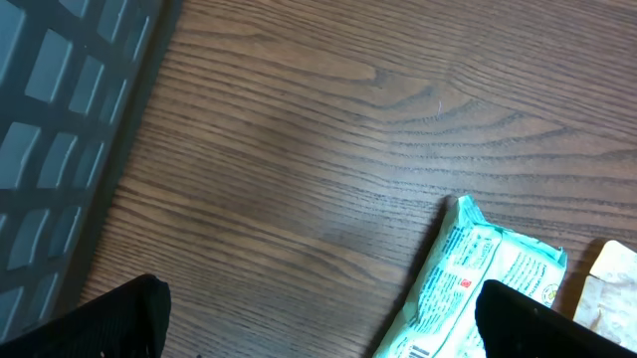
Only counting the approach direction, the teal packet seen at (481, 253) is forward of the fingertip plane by 0.07 meters.
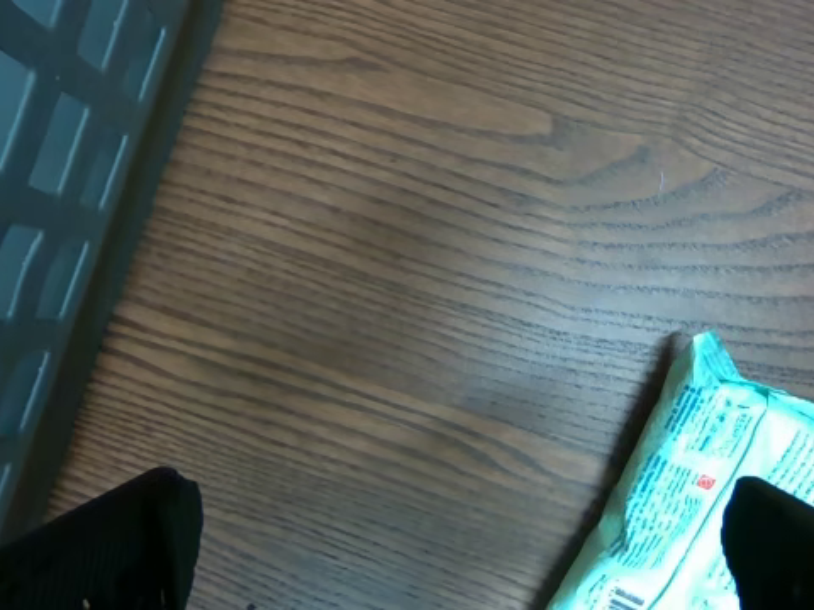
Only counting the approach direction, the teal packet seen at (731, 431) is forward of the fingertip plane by 0.07 meters.
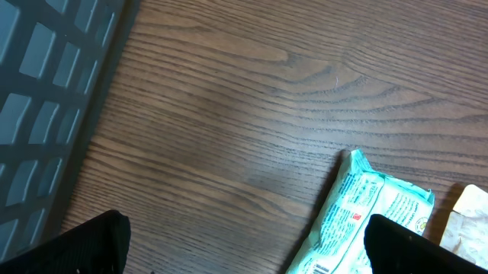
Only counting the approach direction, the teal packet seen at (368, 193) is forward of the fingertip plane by 0.07 meters.
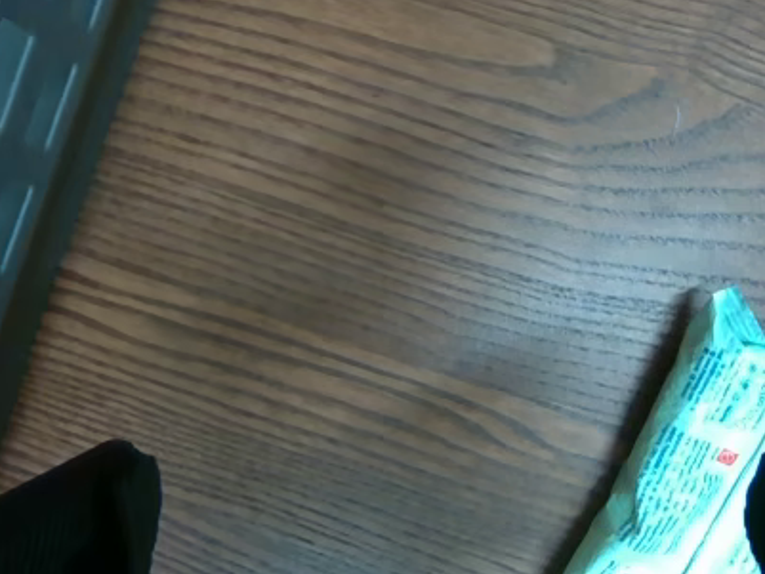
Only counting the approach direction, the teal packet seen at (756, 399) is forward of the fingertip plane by 0.07 meters.
